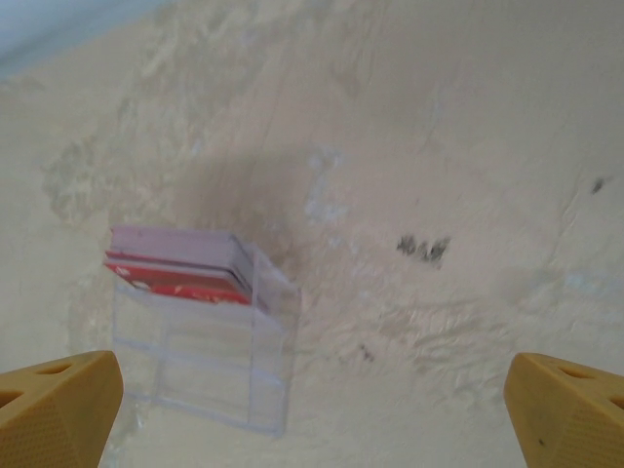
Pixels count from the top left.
Input: If the holder seen at x=204, y=366 were slid to the red cards, which way would it move in the image, down or up?
Output: up
Input: Which side of the red cards are the jaws on in the picture, left or right?
Output: right
Input: Is the holder seen at x=204, y=366 to the right of the gripper? True or false?
Output: false
Input: Does 11 centimeters of forward motion undershoot the holder seen at x=204, y=366, in terms of where the gripper's fingertips end up? True or false?
Output: true
